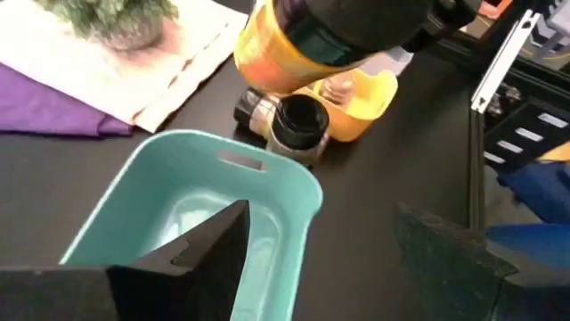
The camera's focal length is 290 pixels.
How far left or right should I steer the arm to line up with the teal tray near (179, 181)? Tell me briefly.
About 10.9 centimetres left.
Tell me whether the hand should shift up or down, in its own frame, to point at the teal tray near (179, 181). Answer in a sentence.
Go down.
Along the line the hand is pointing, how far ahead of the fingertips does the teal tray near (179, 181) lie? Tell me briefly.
Around 14.5 centimetres to go.
